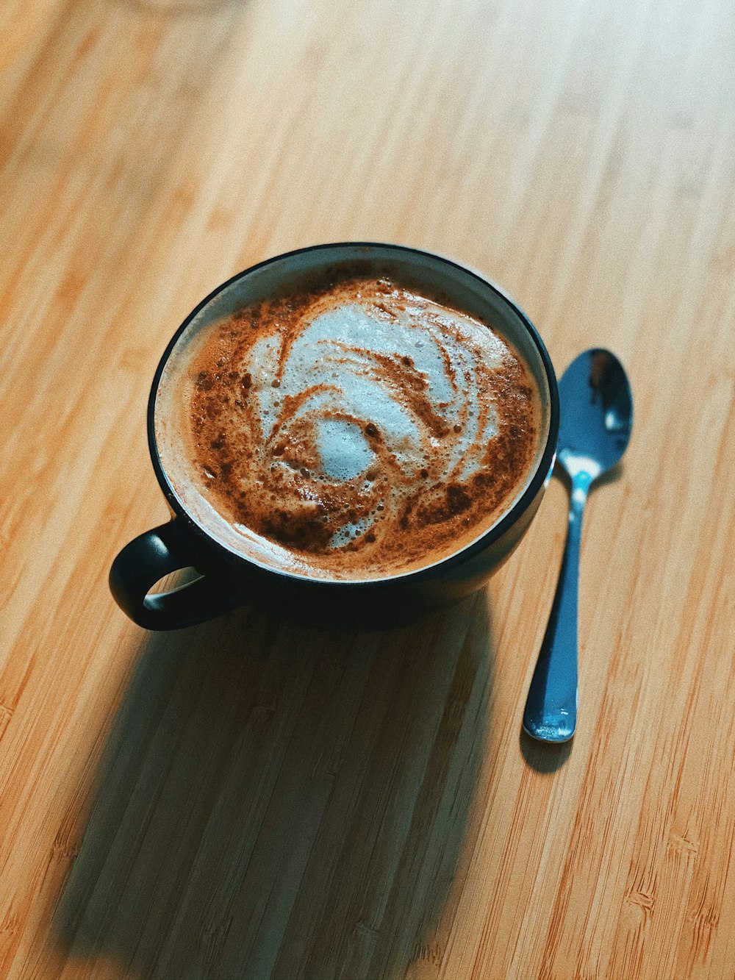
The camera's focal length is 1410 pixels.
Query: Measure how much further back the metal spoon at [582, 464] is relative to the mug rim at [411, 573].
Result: The gap is 7.7 cm.
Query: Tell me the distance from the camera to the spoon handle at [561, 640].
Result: 38.8 cm.
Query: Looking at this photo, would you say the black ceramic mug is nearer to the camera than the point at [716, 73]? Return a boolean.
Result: True
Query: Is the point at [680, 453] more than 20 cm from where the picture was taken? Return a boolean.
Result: True
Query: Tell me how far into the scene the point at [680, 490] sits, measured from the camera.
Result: The point at [680, 490] sits about 41.3 cm away.
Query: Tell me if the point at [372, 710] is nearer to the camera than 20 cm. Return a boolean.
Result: False
